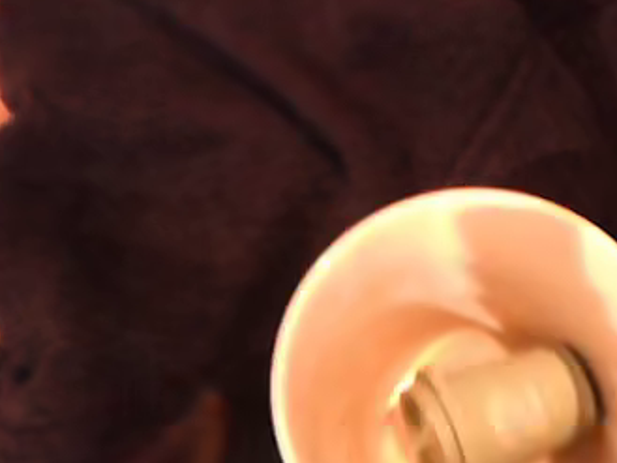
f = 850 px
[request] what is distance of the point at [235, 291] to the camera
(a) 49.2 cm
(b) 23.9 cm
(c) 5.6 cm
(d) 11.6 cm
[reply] b
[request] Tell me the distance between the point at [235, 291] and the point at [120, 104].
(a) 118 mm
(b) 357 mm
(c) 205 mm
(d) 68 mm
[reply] d
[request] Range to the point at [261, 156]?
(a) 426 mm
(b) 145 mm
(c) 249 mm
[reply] c
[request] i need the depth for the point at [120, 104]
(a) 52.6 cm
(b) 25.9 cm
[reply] b
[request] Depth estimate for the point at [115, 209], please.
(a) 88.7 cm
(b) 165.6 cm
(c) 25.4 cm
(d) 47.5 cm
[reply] c
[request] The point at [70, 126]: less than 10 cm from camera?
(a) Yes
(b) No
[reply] b
